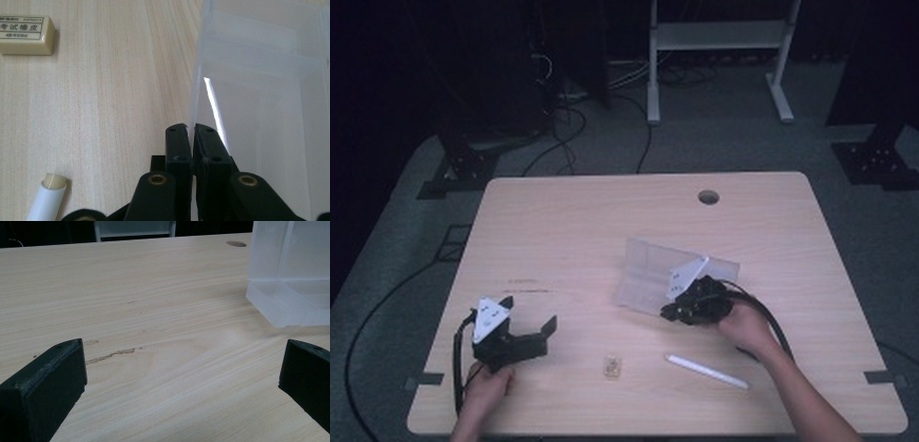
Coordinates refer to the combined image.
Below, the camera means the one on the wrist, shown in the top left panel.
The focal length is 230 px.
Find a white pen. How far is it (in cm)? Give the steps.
Location: (42, 210)
Endpoints: (30, 211), (53, 220)
Size in the image = sqrt((53 - 30)**2 + (220 - 211)**2) = 25 px
Actual size ~ 1.2 cm
Distance from the camera = focal length * actual size / size in the image = 230 * 1.2 / 25 = 11.0 cm
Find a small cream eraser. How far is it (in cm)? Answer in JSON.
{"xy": [23, 34], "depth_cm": 14.0}
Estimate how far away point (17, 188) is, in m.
0.123
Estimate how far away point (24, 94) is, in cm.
14.0
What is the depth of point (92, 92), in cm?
14.6
